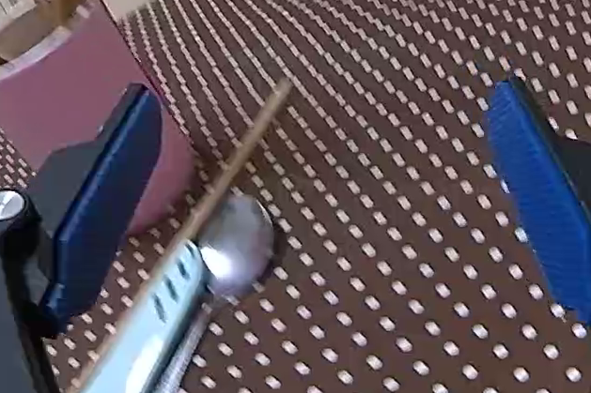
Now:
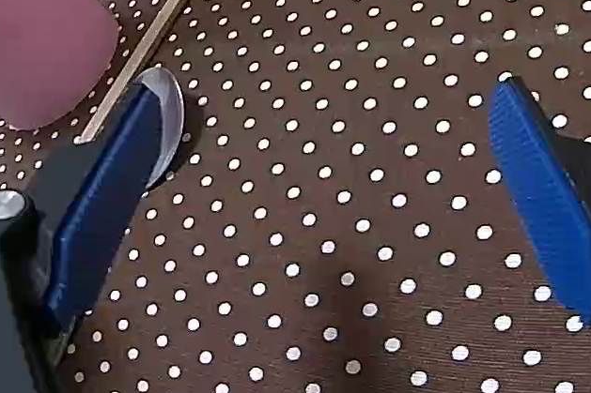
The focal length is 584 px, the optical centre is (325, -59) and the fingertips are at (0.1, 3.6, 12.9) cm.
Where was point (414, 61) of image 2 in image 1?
[472, 203]
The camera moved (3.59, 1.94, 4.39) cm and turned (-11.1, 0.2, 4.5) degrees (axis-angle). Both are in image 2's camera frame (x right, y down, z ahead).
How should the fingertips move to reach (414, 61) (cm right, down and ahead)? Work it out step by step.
In image 1: (472, 203)
Lens distortion: too large to triangulate
Depth by eye ≈ 18.6 cm
Right of the camera = (x - centre x) × depth / focal length = (414 - 325) × 18.6 / 584 = 2.8 cm
Down from the camera = (y - centre y) × depth / focal length = (61 - (-59)) × 18.6 / 584 = 3.8 cm
Offset = (right, down, depth) - fingertips = (2.8, 3.8, 18.6) - (0.1, 3.6, 12.9) = (2.7, 0.2, 5.7) cm
Between the fingers? no
